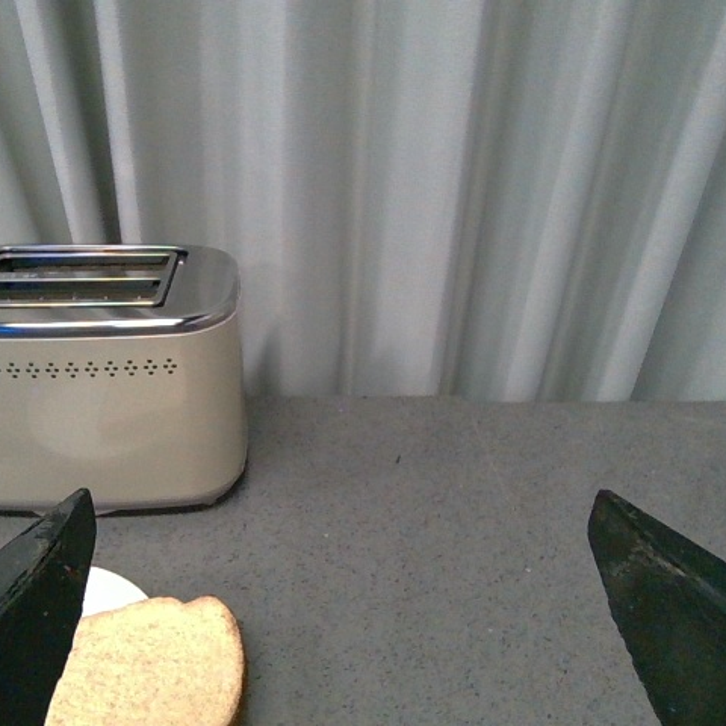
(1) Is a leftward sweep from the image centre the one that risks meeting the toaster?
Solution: Yes.
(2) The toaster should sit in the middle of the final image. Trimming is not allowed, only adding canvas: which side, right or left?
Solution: Left.
